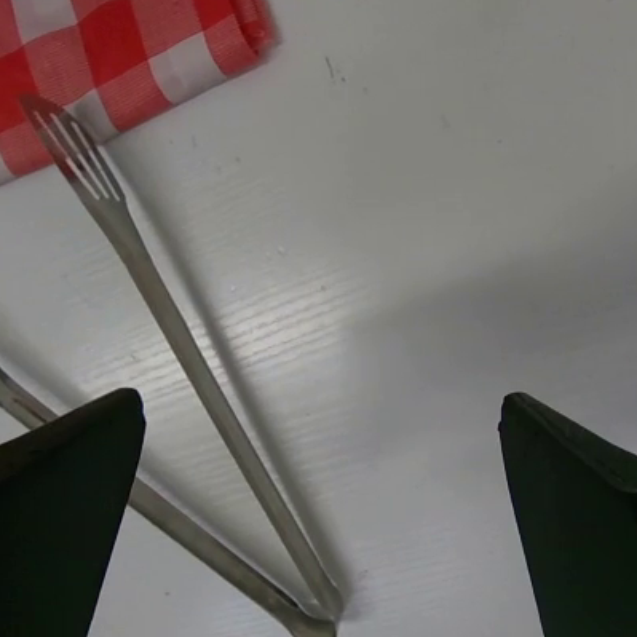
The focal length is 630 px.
Can you tell me the distance from the gripper's fingers to the cloth near column 117, row 34? Answer in a sentence.
Answer: The gap between the jaw tips and the cloth near column 117, row 34 is about 8.5 in.
